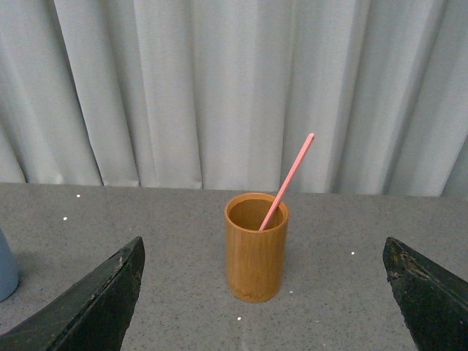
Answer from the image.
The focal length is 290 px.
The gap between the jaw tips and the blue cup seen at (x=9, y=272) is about 450 mm.
